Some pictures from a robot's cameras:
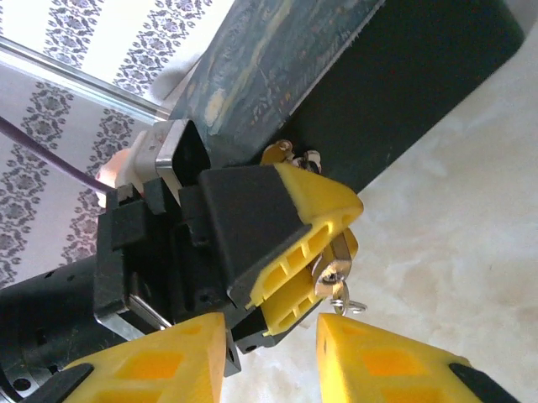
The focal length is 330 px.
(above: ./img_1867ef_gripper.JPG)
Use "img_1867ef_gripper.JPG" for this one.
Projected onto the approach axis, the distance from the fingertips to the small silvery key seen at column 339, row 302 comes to 1.9 inches.
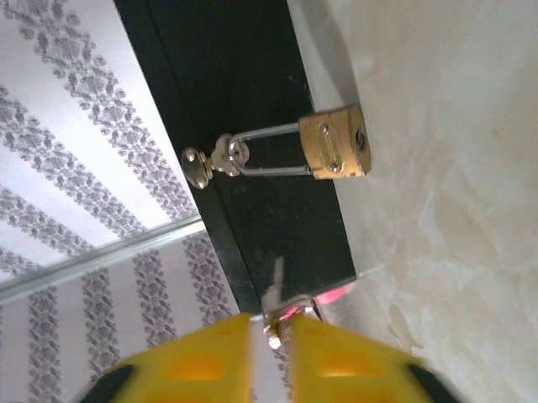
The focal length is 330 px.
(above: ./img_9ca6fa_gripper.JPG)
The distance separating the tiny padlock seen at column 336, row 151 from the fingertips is 3.1 inches.
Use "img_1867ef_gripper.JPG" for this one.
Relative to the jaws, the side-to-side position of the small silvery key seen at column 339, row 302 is 1.2 inches right.
